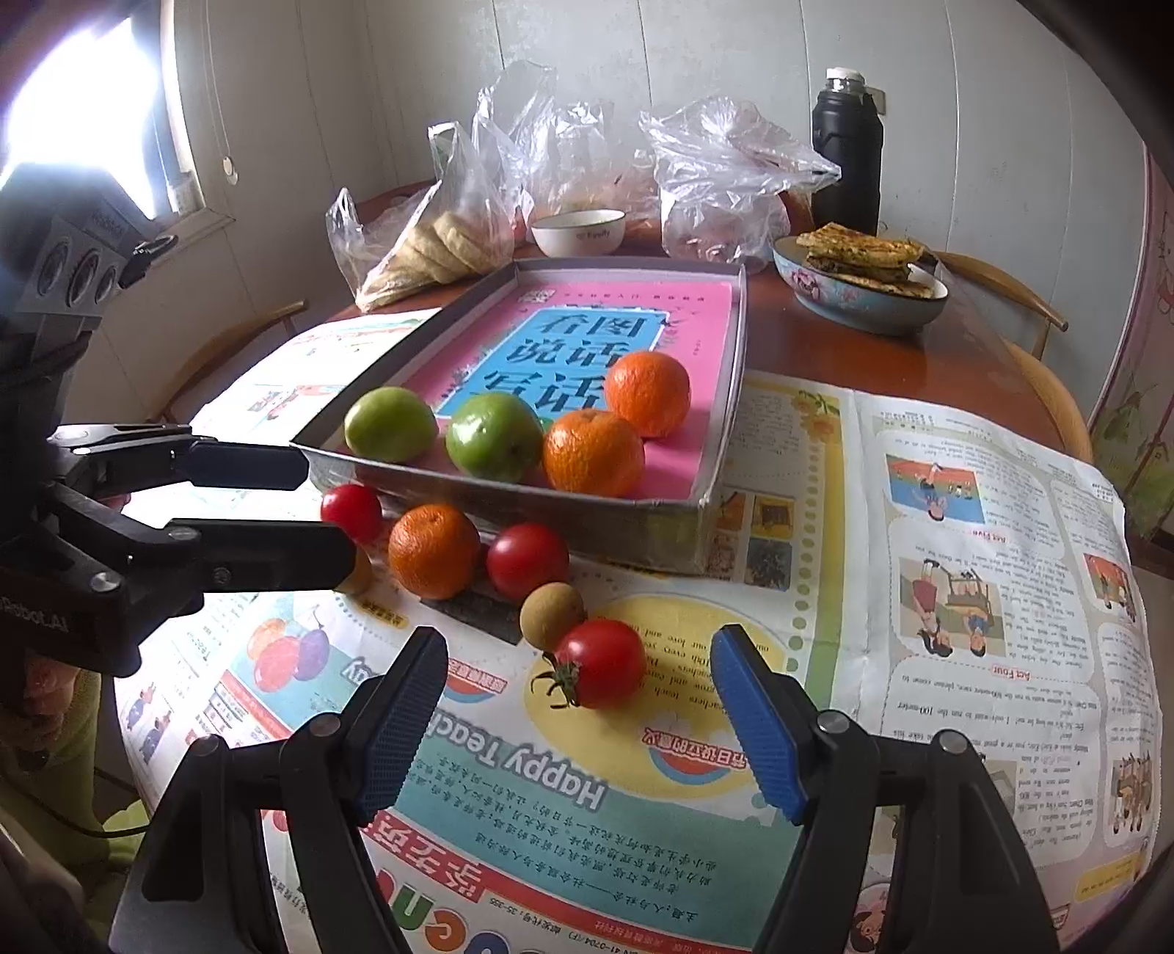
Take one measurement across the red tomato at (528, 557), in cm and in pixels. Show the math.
Physical size ≈ 3.1 cm
Endpoints: (488, 576), (563, 541)
Size in the image = √((563 − 488)² + (576 − 541)²) = 83 px
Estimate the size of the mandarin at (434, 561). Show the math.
Physical size ≈ 3.8 cm
Endpoints: (434, 504), (434, 599)
Size in the image = 599 − 504 = 95 px
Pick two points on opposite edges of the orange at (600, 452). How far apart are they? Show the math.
Physical size ≈ 4.0 cm
Endpoints: (544, 446), (644, 457)
Size in the image = √((644 − 544)² + (457 − 446)²) = 101 px
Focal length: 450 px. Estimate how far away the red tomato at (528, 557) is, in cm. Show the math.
Depth = focal length × physical size ÷ size in the image = 450 × 3.1 ÷ 83 = 16.8 cm
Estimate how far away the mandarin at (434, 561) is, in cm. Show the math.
Depth = focal length × physical size ÷ size in the image = 450 × 3.8 ÷ 95 = 18.0 cm
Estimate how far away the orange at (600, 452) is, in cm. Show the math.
Depth = focal length × physical size ÷ size in the image = 450 × 4.0 ÷ 101 = 17.8 cm
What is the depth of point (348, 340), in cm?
43.0
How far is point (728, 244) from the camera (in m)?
0.399
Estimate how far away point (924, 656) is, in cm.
13.3
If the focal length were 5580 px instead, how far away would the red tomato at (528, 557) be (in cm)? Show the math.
Depth = focal length × physical size ÷ size in the image = 5580 × 3.1 ÷ 83 = 208.4 cm
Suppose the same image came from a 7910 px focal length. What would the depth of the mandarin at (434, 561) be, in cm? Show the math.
Depth = focal length × physical size ÷ size in the image = 7910 × 3.8 ÷ 95 = 316.4 cm
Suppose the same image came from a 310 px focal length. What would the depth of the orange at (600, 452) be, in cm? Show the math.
Depth = focal length × physical size ÷ size in the image = 310 × 4.0 ÷ 101 = 12.3 cm
